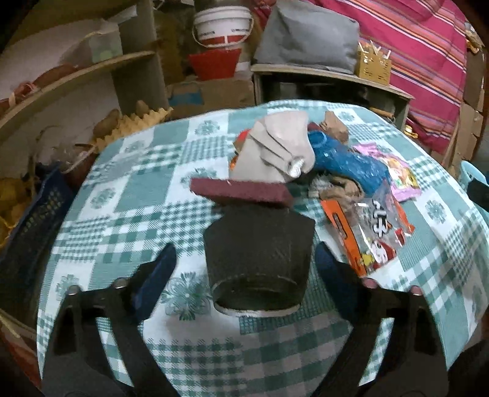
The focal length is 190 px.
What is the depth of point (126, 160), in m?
0.298
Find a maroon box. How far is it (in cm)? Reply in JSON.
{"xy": [241, 192], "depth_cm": 14.3}
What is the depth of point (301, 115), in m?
0.179
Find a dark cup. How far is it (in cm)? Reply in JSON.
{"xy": [259, 253], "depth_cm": 10.5}
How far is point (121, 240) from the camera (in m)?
0.174
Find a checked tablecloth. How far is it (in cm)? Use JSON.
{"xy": [128, 195], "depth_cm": 22.8}
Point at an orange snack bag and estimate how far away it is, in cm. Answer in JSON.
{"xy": [366, 232], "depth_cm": 12.5}
